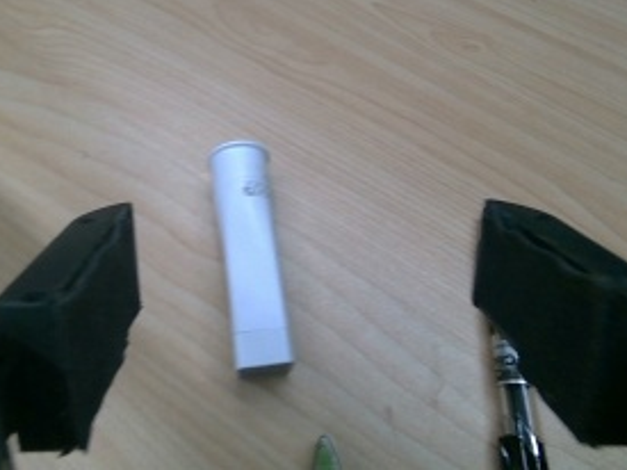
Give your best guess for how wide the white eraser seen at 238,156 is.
Just about 1.8 centimetres.
